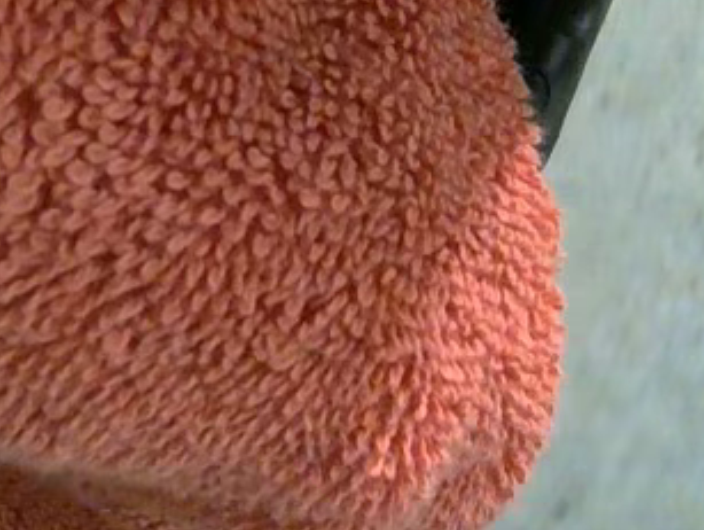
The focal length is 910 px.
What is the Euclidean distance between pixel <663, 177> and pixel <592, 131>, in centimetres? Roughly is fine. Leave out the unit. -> 4
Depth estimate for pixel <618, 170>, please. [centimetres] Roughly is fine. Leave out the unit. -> 50
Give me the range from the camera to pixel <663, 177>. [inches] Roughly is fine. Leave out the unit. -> 20
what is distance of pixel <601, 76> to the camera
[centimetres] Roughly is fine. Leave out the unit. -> 51
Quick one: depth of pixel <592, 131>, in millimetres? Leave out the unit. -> 501
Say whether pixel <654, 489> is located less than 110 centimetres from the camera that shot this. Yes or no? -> Yes.
